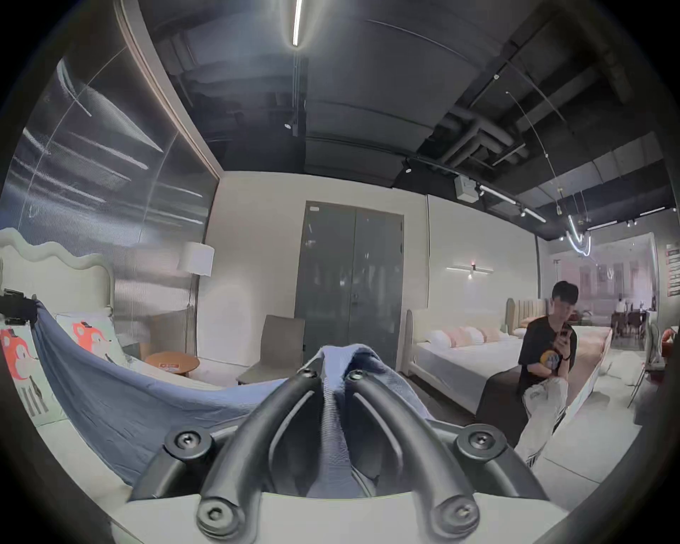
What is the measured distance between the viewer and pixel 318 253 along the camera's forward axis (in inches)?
102.40

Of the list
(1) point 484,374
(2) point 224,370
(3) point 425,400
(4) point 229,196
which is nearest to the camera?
(1) point 484,374

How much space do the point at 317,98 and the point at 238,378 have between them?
7.785 ft

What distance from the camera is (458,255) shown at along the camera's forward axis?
292.0cm

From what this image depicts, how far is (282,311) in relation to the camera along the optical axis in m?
2.447

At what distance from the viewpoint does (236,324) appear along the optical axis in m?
2.308

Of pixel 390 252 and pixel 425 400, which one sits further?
pixel 390 252

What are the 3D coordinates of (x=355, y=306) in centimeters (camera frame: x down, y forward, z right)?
(44.4, 261.6, 20.1)

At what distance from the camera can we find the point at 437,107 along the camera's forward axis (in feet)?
4.165

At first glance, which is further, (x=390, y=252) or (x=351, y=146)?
(x=390, y=252)

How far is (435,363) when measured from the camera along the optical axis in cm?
191.4

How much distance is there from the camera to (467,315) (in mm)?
2657

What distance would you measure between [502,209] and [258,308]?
4.692 meters

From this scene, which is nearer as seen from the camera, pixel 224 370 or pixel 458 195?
pixel 224 370

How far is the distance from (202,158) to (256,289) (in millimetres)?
1864

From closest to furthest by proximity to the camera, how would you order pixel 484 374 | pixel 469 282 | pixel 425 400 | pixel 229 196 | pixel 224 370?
pixel 484 374 < pixel 425 400 < pixel 224 370 < pixel 229 196 < pixel 469 282

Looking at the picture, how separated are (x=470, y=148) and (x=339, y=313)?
10.545 ft

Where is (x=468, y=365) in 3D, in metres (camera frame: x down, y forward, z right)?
(0.836, 1.463, 1.163)

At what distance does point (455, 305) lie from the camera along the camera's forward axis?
2823 millimetres

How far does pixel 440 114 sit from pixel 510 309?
3.622m

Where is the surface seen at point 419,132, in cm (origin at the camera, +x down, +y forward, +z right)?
(-147.1, 167.7, 83.4)

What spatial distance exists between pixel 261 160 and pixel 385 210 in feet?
6.689

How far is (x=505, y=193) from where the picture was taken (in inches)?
87.72
